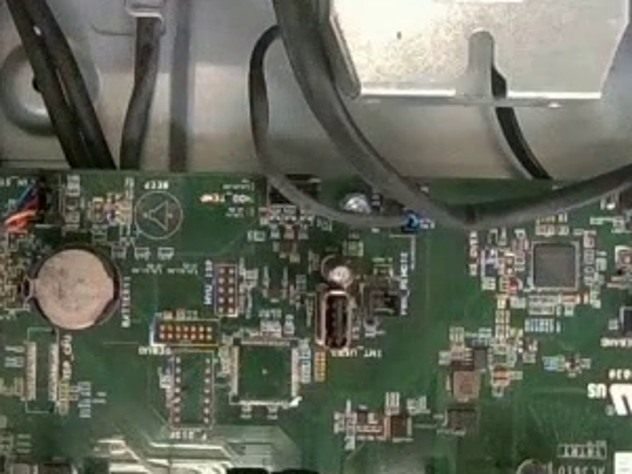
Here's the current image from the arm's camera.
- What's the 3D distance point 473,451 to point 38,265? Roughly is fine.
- 0.12 metres
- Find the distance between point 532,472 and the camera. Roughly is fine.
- 0.22 metres
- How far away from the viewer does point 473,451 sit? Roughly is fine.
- 0.22 metres
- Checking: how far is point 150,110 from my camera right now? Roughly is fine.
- 0.22 metres
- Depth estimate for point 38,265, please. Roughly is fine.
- 0.21 metres
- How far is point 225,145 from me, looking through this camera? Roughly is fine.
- 0.23 metres
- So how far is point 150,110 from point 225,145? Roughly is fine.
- 0.02 metres
